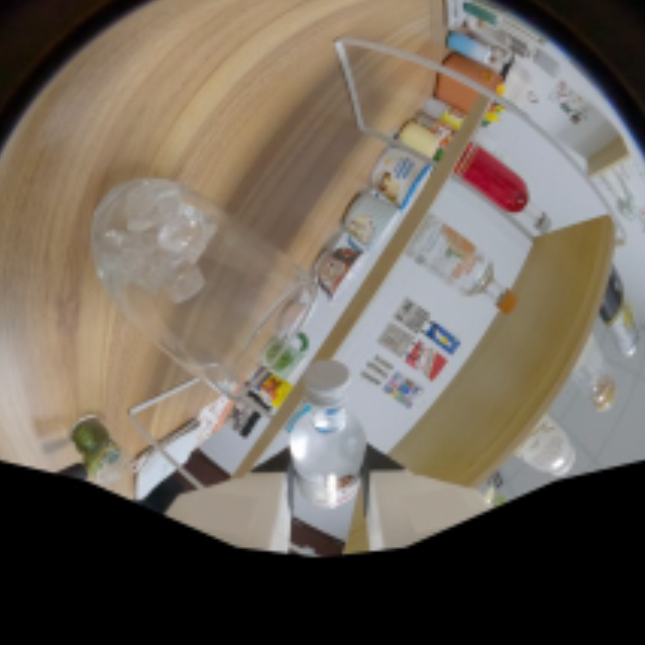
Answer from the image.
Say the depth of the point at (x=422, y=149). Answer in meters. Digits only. 0.481
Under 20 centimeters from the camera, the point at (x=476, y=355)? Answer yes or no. No
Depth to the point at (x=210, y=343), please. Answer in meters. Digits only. 0.081
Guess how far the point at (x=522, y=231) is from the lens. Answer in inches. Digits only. 11.3
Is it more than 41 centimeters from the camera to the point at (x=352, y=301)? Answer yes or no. No
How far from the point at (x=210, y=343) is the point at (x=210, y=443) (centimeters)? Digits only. 308.6
